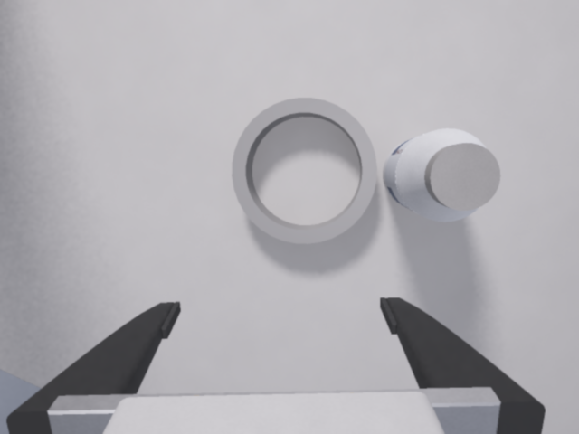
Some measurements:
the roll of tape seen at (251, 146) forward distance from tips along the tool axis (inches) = 5.6
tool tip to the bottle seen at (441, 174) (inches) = 3.7
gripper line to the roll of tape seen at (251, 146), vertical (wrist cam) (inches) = 1.6 up
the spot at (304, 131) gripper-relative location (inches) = 0.6 to the right, 1.9 up and 6.4 forward
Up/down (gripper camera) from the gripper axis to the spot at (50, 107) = up
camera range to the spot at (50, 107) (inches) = 12.7
